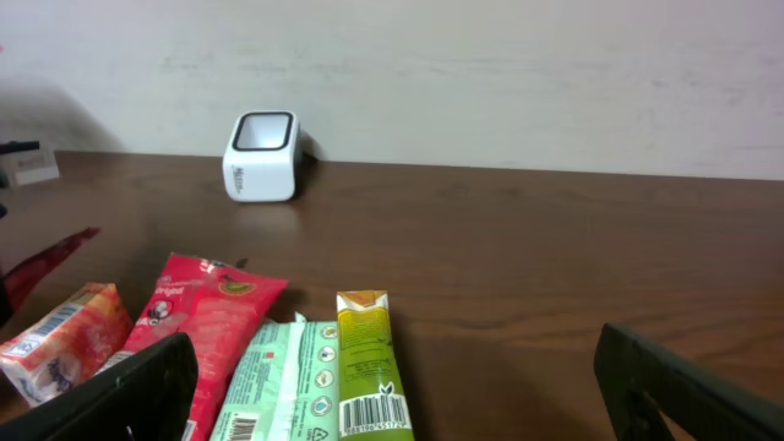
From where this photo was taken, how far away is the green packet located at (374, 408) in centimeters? 20.0
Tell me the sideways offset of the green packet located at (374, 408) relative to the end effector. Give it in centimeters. 0.7 to the left
